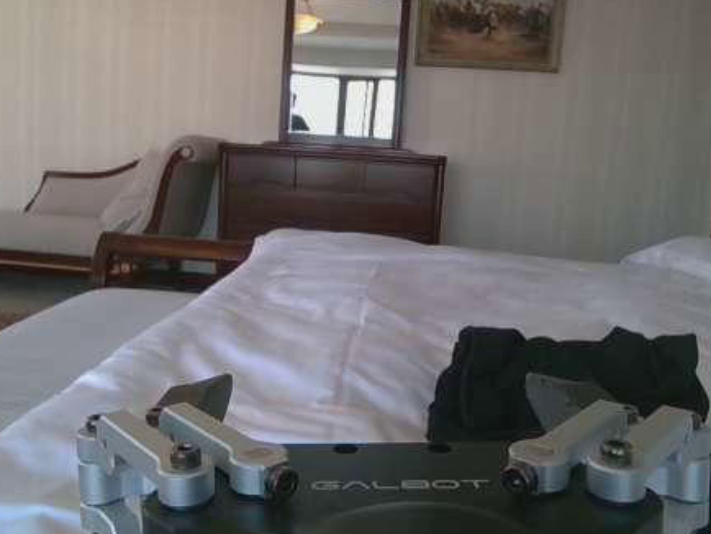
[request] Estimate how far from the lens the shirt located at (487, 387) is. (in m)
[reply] 0.58 meters
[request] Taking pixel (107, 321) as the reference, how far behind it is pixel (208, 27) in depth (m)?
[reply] 2.15 meters
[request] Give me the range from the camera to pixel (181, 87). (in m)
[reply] 3.65 meters
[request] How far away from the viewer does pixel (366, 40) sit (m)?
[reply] 3.51 meters
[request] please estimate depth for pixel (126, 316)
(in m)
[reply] 1.48 meters
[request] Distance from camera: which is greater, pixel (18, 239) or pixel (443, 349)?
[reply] Pixel (18, 239)
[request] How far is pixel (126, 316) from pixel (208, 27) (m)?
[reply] 2.59 meters
